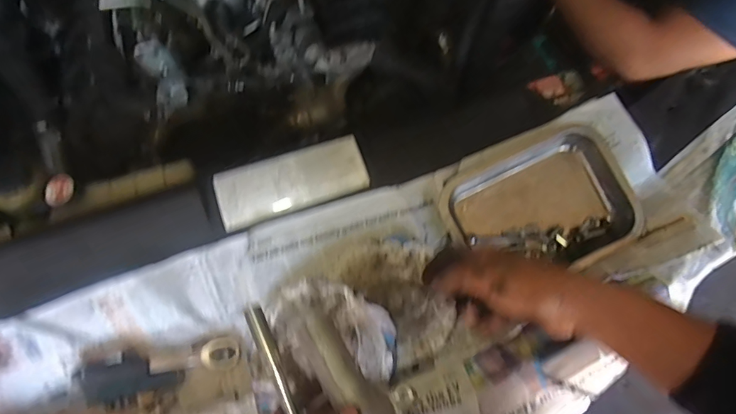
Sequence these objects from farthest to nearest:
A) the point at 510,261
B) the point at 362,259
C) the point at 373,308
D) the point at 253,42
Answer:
1. the point at 253,42
2. the point at 362,259
3. the point at 373,308
4. the point at 510,261

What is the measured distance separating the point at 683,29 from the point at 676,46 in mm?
26

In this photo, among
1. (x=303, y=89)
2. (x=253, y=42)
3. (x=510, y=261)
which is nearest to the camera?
(x=510, y=261)

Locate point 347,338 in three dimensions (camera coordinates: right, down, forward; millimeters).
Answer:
(-25, 163, 540)

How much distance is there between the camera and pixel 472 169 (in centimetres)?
64.4

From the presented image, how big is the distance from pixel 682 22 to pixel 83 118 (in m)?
1.003

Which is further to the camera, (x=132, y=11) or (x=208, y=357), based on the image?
(x=132, y=11)

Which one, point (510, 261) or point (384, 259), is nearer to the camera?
point (510, 261)

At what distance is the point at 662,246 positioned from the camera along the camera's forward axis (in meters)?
0.593

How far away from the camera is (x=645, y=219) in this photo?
61.8 cm

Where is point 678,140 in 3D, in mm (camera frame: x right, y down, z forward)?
(488, -105, 686)

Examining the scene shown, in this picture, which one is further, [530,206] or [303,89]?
[303,89]

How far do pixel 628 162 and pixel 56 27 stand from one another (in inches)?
41.74

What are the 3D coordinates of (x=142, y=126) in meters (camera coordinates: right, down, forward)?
(-0.415, -0.149, 0.805)

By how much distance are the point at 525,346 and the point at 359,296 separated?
0.213 m

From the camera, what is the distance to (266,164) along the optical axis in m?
0.627

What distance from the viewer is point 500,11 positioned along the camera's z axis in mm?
755

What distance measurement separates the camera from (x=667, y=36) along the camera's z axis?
692 millimetres

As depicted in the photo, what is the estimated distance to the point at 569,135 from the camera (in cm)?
64.4

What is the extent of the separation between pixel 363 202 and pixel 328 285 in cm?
13.4

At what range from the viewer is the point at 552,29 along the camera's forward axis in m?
0.770

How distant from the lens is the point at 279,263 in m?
0.603

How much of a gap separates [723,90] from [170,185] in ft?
2.849
